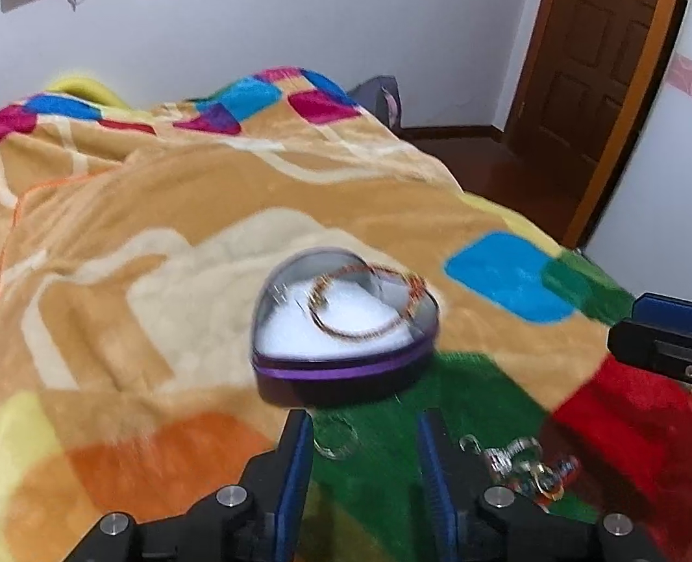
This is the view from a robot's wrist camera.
What's the distance to the surface at 241,420 from the camera position, in cm?
Answer:
18.7 centimeters
Depth to the surface at 210,217, please. (in cm)
Answer:
29.8 centimeters
Depth comparison between the surface at 248,2 and the surface at 128,402: which is farther?
Answer:
the surface at 248,2
Where along the depth axis is the surface at 335,483, counting from the camera, in cm?
Answer:
16.4 centimeters
